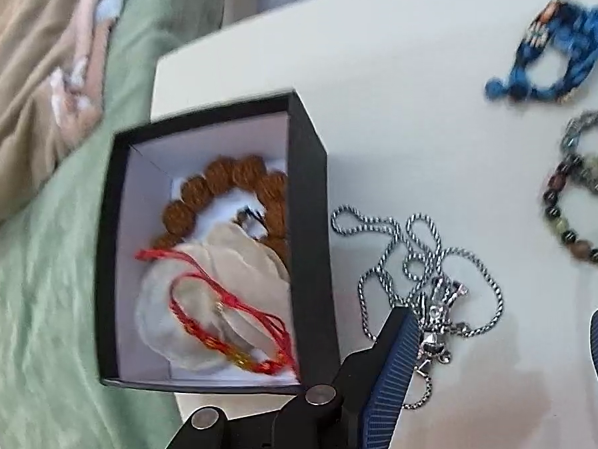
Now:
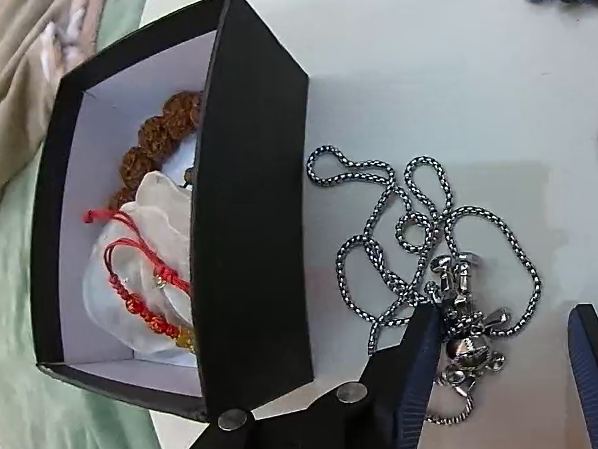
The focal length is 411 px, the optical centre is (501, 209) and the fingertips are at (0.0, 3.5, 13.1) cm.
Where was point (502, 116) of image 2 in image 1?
[471, 185]
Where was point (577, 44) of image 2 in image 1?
[522, 130]
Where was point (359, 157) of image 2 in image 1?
[371, 214]
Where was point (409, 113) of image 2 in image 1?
[405, 182]
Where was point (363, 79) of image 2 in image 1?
[368, 156]
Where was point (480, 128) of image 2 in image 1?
[457, 193]
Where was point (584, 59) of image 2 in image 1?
[527, 142]
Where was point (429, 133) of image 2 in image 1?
[421, 197]
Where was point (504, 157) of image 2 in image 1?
[474, 213]
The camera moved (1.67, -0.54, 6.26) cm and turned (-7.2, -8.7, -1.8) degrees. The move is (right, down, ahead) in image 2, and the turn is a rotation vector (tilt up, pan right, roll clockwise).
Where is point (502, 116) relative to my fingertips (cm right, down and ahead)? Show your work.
Same point in image 1: (471, 185)
Lens distortion: small
Without the rotation = (471, 185) rotated by (7.2, 8.7, 1.8) degrees = (535, 132)
Disparity in x = 535 − 502 = 33 px
Pixels from centre = 535 − 501 = 34 px
Depth = (focal length × move right − pixels from centre × move ahead) / disparity = (411 × 1.67 − 34 × 6.26) / 33 = (686.37 − 212.84) / 33 = 473.53 / 33 = 14.3 cm
Right of the camera = (x − centre x) × depth / focal length = (502 − 501) × 14.3 / 411 = 0.0 cm
Down from the camera = (y − centre y) × depth / focal length = (116 − 209) × 14.3 / 411 = -3.2 cm
From the fingertips = (right, down, depth) − fingertips = (0.0, -3.2, 14.3) − (0.0, 3.5, 13.1) = (0.0, -6.7, 1.2) cm
If I closed now, would that point be between the fingertips? no
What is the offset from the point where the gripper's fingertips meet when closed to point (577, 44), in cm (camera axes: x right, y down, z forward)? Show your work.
Same point in image 1: (522, 130)
Lens distortion: too large to triangulate
Depth by eye ≈ 14.4 cm
Right of the camera ≈ 2.8 cm
Down from the camera ≈ -6.2 cm
From the fingertips = (right, down, depth) − fingertips = (2.8, -6.2, 14.4) − (0.0, 3.5, 13.1) = (2.8, -9.7, 1.3) cm
If I closed now, would that point be between the fingertips? no
